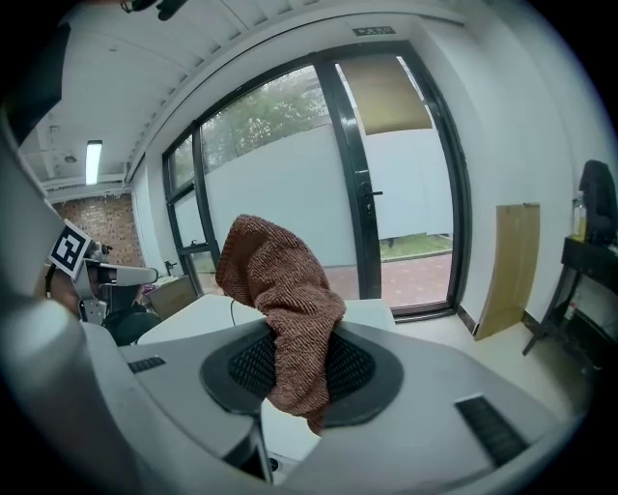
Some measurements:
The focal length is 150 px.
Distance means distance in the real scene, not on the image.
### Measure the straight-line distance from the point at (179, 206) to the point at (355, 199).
It's about 241.3 centimetres.

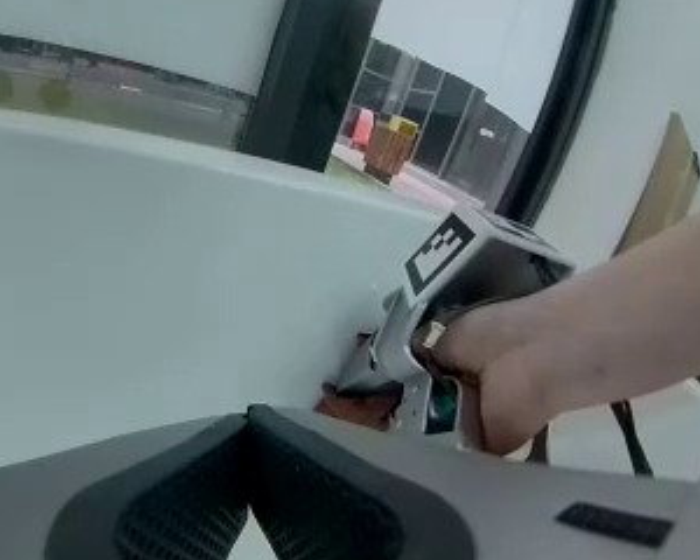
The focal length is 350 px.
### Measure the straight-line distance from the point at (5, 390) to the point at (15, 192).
It's about 14.8 centimetres.

